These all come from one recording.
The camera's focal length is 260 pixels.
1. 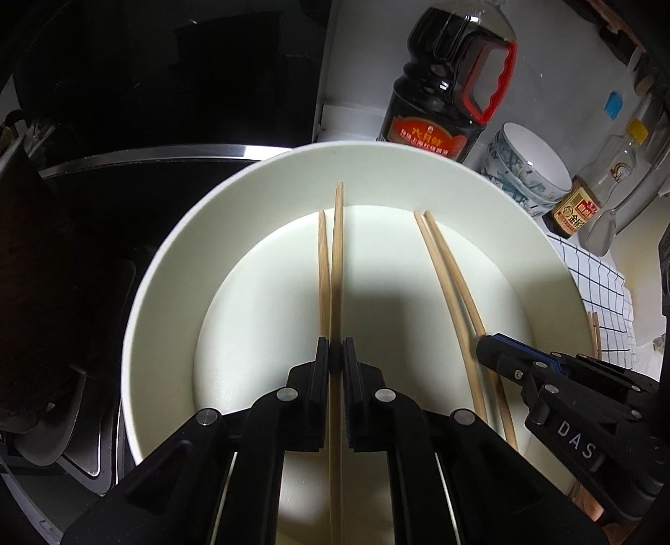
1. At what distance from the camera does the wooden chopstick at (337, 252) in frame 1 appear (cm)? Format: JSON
{"result_cm": 17.3}
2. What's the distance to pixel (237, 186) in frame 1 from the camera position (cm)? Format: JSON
{"result_cm": 12.8}
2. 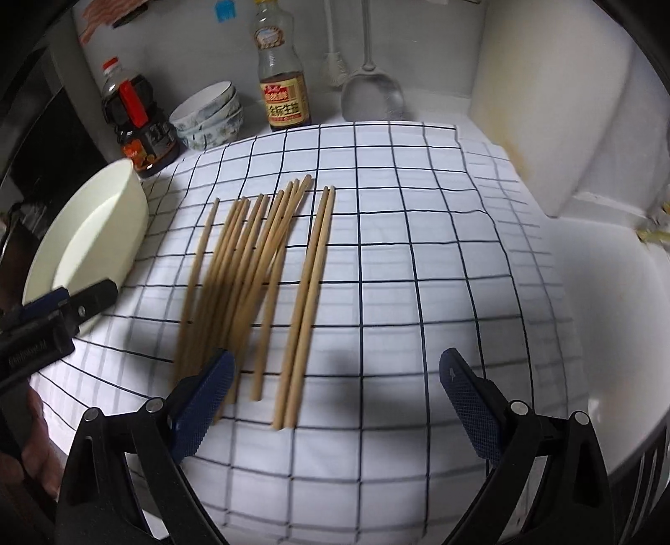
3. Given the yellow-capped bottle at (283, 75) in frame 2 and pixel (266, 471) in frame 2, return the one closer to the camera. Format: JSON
{"result": "pixel (266, 471) in frame 2"}
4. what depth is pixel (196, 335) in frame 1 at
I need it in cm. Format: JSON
{"result_cm": 13.6}
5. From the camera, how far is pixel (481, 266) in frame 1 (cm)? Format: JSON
{"result_cm": 19.8}
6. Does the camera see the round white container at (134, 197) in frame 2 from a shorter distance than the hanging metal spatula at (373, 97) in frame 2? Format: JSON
{"result": true}
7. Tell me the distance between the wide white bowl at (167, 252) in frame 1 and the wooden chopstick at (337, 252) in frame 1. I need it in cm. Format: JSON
{"result_cm": 10.7}
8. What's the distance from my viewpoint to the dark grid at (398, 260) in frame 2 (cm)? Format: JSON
{"result_cm": 22.1}
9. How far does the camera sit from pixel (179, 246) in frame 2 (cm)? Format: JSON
{"result_cm": 25.6}
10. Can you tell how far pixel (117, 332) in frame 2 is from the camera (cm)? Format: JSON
{"result_cm": 20.7}
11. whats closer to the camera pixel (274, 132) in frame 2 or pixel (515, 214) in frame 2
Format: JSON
{"result": "pixel (515, 214) in frame 2"}
